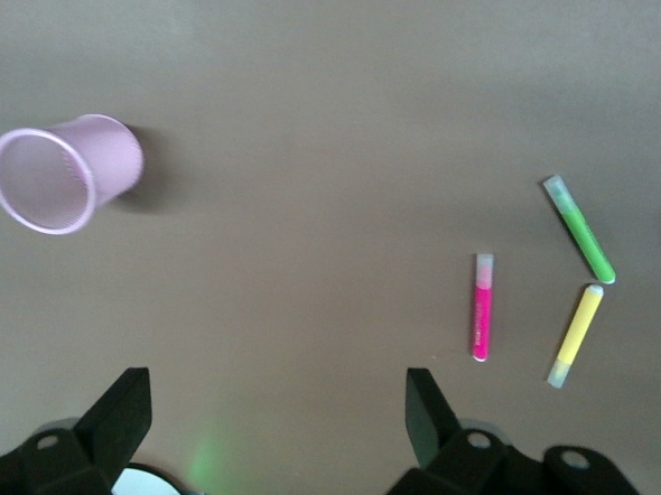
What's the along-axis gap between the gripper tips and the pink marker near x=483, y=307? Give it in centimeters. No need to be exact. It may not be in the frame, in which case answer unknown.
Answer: 30
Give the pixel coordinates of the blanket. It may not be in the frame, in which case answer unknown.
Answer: unknown
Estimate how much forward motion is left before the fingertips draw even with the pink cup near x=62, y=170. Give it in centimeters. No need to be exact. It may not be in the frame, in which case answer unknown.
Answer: 28
